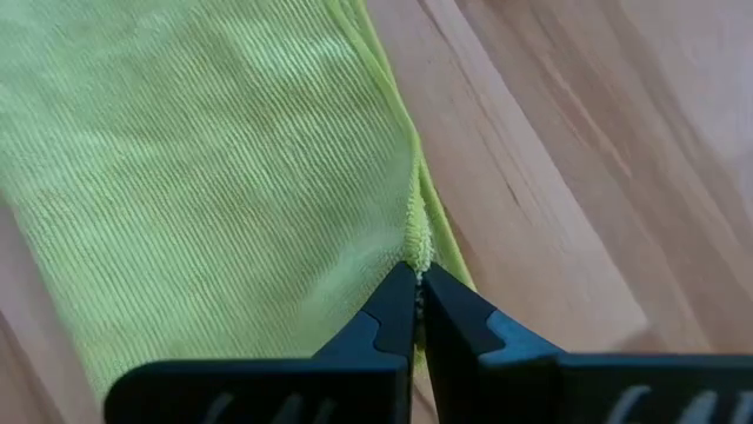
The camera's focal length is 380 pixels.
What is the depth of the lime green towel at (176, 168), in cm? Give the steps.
Physical size ≈ 14.7 cm
Edges: (21, 225), (394, 90)
Size in pixels = √((394 − 21)² + (225 − 90)²) = 397 px
Depth = focal length × physical size / size in pixels = 380 × 14.7 / 397 = 14.1 cm
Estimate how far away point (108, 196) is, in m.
0.139
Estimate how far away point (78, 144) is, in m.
0.139
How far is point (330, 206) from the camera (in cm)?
13.9
